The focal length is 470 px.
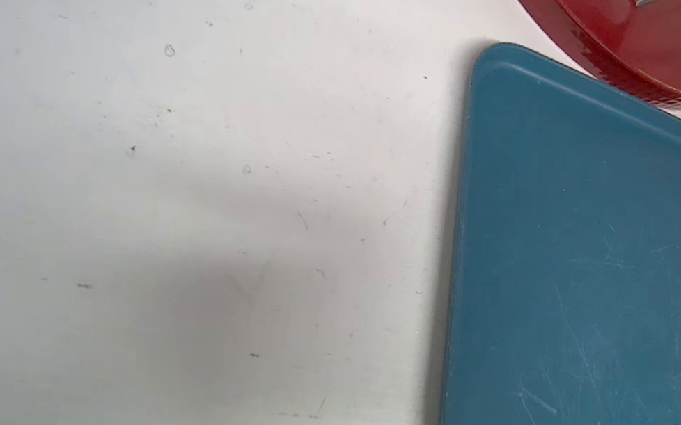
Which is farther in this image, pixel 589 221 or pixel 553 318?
pixel 589 221

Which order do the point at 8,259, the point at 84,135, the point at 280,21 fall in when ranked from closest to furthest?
the point at 8,259
the point at 84,135
the point at 280,21

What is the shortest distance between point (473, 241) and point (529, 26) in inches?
6.22

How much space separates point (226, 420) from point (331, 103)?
0.454ft

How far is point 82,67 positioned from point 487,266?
0.190 meters

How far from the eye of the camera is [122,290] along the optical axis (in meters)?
0.185

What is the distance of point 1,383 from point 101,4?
0.471ft

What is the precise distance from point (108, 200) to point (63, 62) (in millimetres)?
57

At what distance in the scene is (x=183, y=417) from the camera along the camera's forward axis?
0.176m

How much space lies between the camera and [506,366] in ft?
0.672

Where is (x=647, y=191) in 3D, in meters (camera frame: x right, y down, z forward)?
(0.193, -0.013, 0.269)

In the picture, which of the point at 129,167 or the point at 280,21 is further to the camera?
the point at 280,21

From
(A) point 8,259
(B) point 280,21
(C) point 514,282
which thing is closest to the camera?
(A) point 8,259

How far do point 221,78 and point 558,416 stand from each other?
0.212 meters

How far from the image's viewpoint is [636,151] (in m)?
0.278

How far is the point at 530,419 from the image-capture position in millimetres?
200

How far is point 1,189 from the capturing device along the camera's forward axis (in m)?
0.187

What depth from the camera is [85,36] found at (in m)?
0.214

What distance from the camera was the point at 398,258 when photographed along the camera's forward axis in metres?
0.216

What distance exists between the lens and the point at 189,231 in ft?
0.650

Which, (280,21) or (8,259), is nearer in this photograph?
(8,259)

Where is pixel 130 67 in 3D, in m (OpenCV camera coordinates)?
(-0.085, -0.056, 0.214)

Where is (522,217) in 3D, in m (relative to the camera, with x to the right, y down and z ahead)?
(0.096, 0.002, 0.235)
